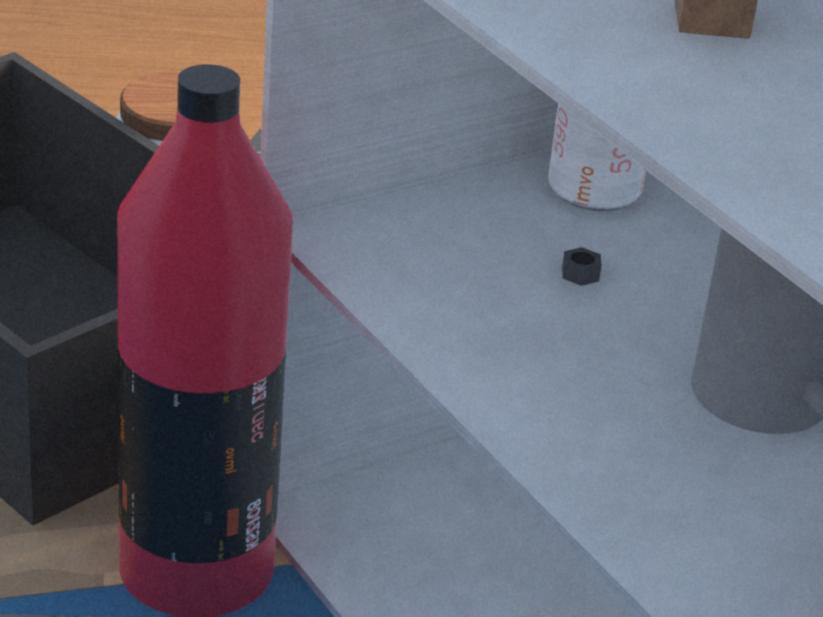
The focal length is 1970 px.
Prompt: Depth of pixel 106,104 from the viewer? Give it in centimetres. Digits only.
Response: 331.4

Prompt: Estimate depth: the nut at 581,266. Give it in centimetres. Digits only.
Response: 102.3

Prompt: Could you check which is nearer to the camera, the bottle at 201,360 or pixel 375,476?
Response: bottle at 201,360

